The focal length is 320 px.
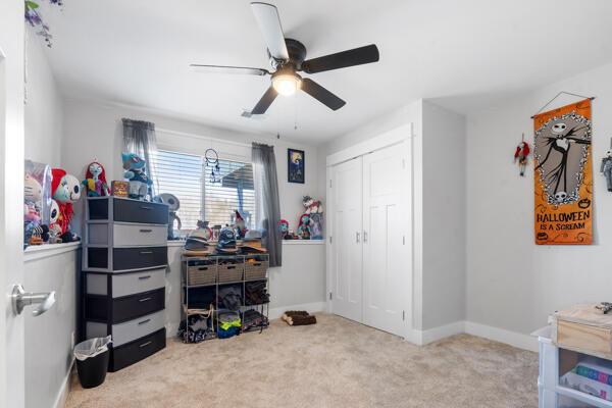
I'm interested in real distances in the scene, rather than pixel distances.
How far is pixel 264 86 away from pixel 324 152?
6.07ft

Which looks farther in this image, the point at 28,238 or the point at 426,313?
the point at 426,313

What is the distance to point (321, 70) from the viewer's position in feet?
6.75

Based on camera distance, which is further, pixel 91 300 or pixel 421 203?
pixel 421 203

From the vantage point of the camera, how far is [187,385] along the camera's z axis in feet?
7.50

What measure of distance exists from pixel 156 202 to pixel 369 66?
225 cm

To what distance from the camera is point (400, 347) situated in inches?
118

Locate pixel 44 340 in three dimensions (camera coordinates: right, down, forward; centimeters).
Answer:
(-137, 71, 171)

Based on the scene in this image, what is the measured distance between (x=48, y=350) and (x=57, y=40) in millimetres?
1939

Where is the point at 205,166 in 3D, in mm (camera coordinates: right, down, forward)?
(-1186, -439, 3836)

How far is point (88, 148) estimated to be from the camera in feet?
10.3

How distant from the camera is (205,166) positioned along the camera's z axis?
3836 mm

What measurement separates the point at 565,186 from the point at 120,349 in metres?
3.84

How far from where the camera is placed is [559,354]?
1.83 m

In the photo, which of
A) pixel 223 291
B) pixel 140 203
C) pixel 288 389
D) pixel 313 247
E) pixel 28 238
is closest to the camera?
pixel 28 238

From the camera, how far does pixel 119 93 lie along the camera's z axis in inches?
116

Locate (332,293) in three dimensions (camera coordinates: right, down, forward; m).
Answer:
(0.34, 1.18, 4.28)

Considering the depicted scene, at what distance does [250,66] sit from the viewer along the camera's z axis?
2.52 metres

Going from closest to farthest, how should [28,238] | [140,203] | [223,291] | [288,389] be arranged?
[28,238], [288,389], [140,203], [223,291]

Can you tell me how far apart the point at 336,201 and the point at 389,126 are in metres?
1.23

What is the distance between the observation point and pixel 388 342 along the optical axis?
3.12 meters

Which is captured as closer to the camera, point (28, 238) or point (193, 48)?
point (28, 238)
